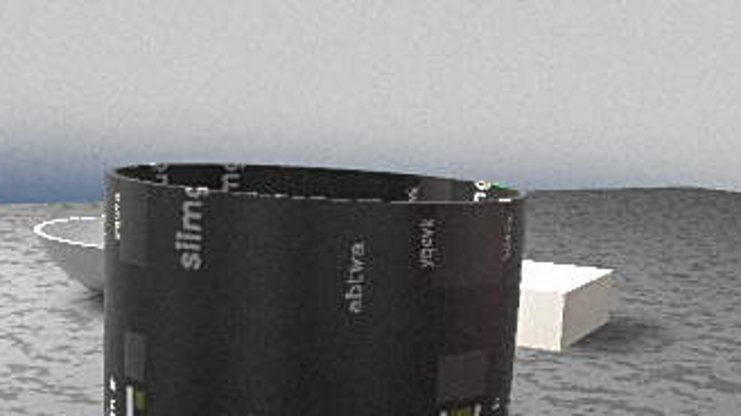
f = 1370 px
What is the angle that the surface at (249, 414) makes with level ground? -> 88°
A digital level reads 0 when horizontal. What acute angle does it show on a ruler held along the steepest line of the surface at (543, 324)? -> 90°
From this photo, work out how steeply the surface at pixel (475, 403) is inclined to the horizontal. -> 88°
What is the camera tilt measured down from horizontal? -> 5°
